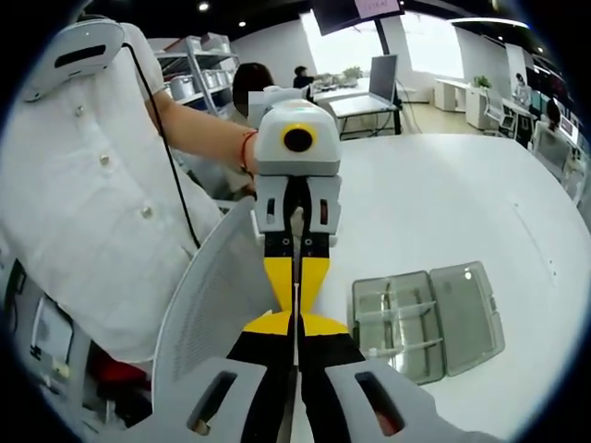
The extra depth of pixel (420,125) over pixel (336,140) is 226 centimeters.
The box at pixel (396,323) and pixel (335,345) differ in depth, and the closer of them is pixel (335,345).
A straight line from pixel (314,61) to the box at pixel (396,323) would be 492 centimeters long.
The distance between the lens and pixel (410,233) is 33 centimeters.
